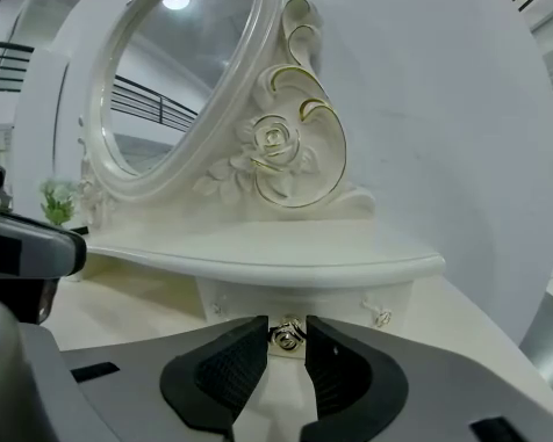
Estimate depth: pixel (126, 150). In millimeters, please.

That's 307 millimeters.

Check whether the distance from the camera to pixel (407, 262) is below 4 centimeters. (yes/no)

No

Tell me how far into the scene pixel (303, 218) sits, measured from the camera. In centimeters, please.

Looks like 20.6 centimeters.

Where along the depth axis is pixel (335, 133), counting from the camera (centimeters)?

About 17.6 centimeters.

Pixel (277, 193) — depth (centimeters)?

I'd say 20.9 centimeters.

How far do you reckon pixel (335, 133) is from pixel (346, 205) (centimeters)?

~8.1 centimeters

